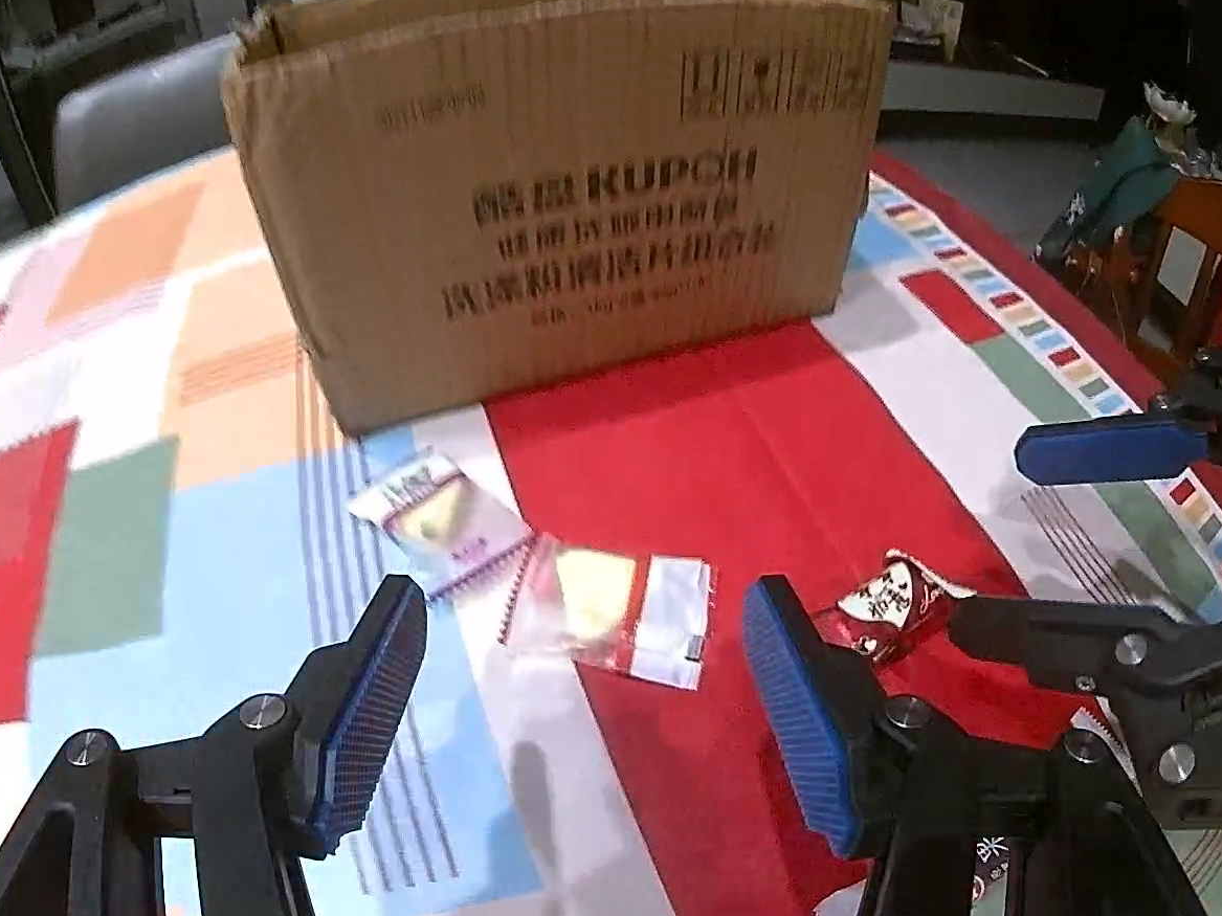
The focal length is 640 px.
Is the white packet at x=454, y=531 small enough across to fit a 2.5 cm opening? No
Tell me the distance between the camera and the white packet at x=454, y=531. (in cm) 20.9 cm
